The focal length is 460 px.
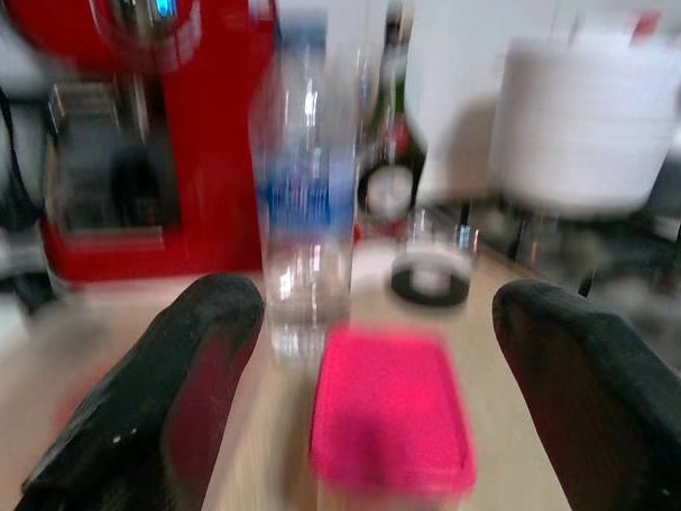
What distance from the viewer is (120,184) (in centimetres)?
48.2

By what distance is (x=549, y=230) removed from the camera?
526 millimetres

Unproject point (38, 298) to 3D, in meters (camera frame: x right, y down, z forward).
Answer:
(-0.239, 0.034, 0.360)

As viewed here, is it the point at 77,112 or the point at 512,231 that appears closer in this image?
the point at 77,112

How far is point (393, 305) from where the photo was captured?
0.39 metres

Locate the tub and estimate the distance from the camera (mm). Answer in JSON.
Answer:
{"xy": [392, 425], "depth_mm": 187}

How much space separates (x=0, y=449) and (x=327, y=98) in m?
0.23

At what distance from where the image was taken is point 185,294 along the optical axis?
0.271 feet

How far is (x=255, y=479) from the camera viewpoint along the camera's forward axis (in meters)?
0.23

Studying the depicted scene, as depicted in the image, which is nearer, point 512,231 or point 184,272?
point 184,272

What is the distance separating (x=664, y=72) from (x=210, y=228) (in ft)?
1.48

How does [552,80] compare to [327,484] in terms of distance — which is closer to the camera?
[327,484]

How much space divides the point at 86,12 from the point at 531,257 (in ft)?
1.41

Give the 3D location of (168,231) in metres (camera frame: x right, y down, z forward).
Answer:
(-0.155, -0.021, 0.412)

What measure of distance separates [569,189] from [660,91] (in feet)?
0.39

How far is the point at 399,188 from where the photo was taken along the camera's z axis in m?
0.54

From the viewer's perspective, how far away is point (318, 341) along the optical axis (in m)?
0.30

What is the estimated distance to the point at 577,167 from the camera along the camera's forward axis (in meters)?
0.48
